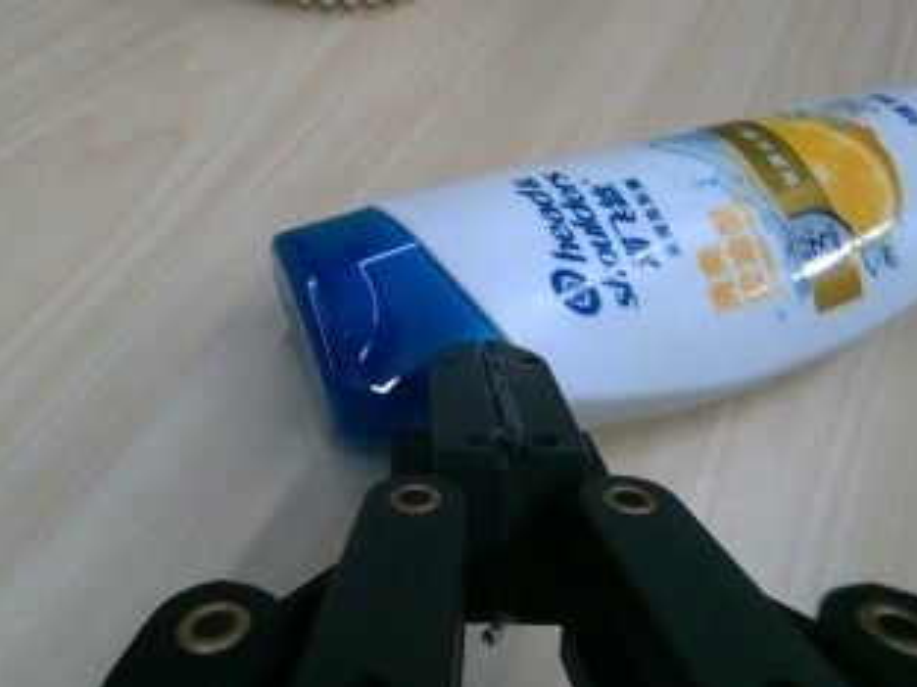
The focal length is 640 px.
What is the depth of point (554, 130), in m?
0.186
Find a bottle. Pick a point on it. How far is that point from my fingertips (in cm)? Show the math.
Where the fingertips would meet: at (480, 394), depth: about 11.4 cm
Bottle: at (683, 259), depth: about 12.6 cm
Forward = object depth - fingertip depth = 12.6 - 11.4 = 1.2 cm
Right of the fingertips: about 4.1 cm
Down from the fingertips: about -2.6 cm
Straight-line distance = sqrt(forward^2 + right^2 + down^2) = sqrt(1.2^2 + 4.1^2 + (-2.6)^2) = 5.0 cm
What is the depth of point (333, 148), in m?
0.172
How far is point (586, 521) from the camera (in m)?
0.068
